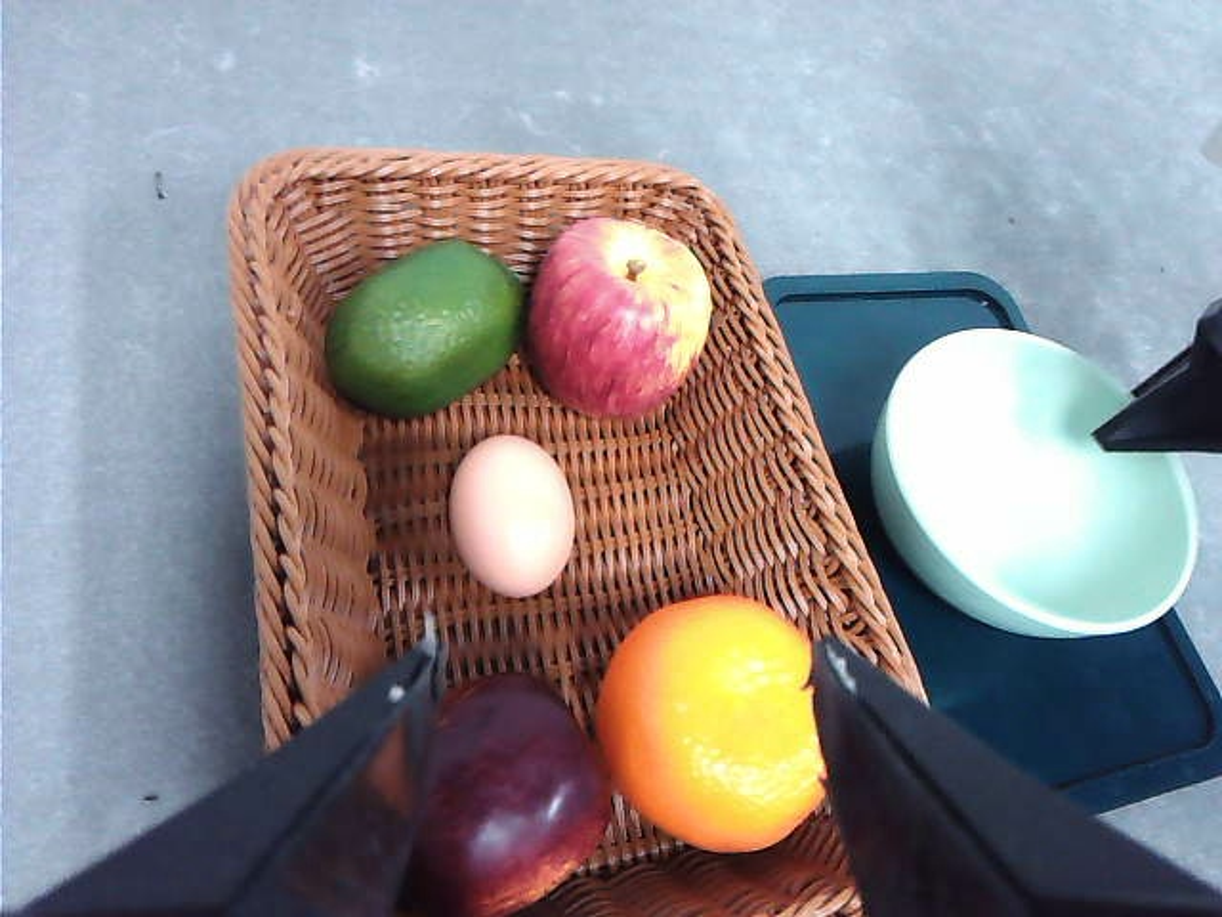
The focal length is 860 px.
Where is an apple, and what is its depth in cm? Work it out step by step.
Position in the image: (621, 316)
Opposite edges: (611, 415), (628, 221)
Apparent span = √((628 − 611)² + (415 − 221)²) = 195 px
Actual span ≈ 7.6 cm
Depth = focal length × actual span ÷ apparent span = 860 × 7.6 ÷ 195 = 33.5 cm
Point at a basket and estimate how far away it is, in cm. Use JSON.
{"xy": [298, 480], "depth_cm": 26.7}
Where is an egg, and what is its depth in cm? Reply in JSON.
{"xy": [512, 516], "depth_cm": 29.5}
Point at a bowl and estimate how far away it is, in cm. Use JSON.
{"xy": [1030, 480], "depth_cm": 41.5}
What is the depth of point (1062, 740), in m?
0.368
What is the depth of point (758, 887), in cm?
26.0
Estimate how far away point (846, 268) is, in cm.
48.0
